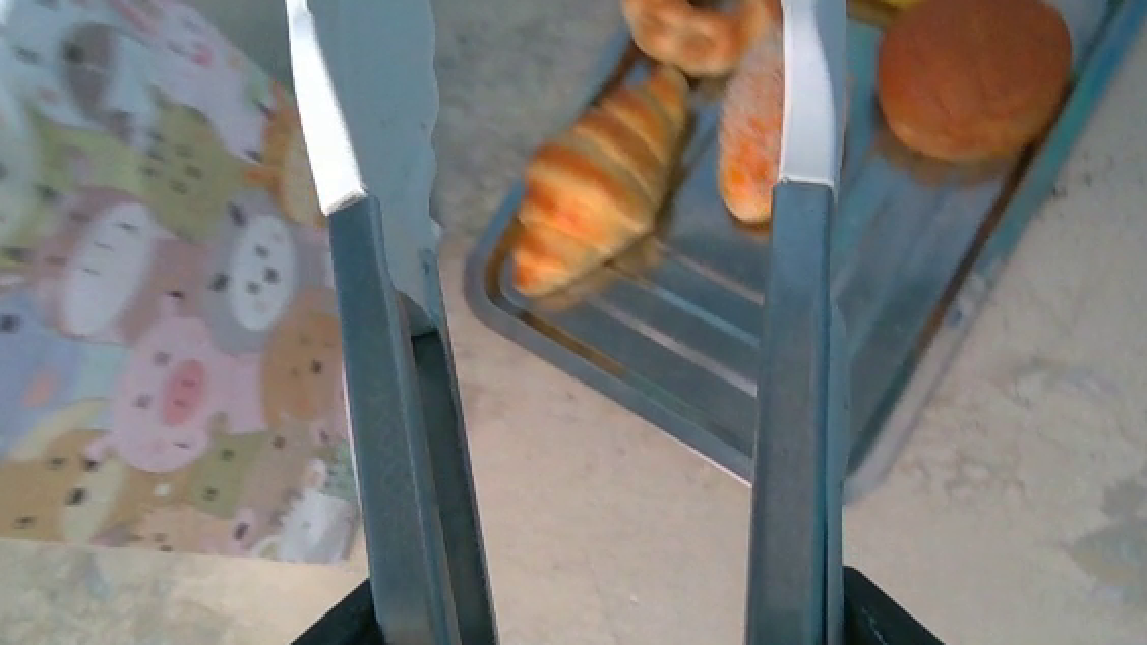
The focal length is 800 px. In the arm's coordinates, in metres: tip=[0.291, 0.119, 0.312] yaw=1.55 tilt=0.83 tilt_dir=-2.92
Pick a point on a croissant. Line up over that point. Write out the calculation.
Croissant: pixel (598, 178)
Going straight down, the gripper lands at: (784, 599)
Gap right in the picture: about -0.078 m
Gap up in the picture: about 0.210 m
Picture right, in the arm's axes = (cos(yaw), sin(yaw)) = (cos(1.55), sin(1.55)) = (0.021, 1.000)
Picture up, in the arm's axes = (-sin(yaw), cos(yaw)) = (-1.000, 0.021)
Move = gap right * picture right + gap up * picture up = -0.078 * (0.021, 1.000) + 0.210 * (-1.000, 0.021) = (-0.212, -0.074) m
New position = tip + move = (0.291, 0.119) + (-0.212, -0.074) = (0.079, 0.045) m
Distance to move = sqrt((-0.212)^2 + (-0.074)^2) = 0.225 m
Lined up before moving (within 0.02 m)? 0.225 >= 0.02, so no
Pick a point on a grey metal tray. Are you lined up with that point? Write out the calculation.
Grey metal tray: pixel (657, 332)
Going straight down, the gripper lands at: (784, 599)
Gap right in the picture: about -0.059 m
Gap up in the picture: about 0.139 m
Picture right, in the arm's axes = (cos(yaw), sin(yaw)) = (cos(1.55), sin(1.55)) = (0.021, 1.000)
Picture up, in the arm's axes = (-sin(yaw), cos(yaw)) = (-1.000, 0.021)
Move = gap right * picture right + gap up * picture up = -0.059 * (0.021, 1.000) + 0.139 * (-1.000, 0.021) = (-0.140, -0.056) m
New position = tip + move = (0.291, 0.119) + (-0.140, -0.056) = (0.151, 0.063) m
Distance to move = sqrt((-0.140)^2 + (-0.056)^2) = 0.151 m
Lined up (within 0.02 m)? 0.151 >= 0.02, so no
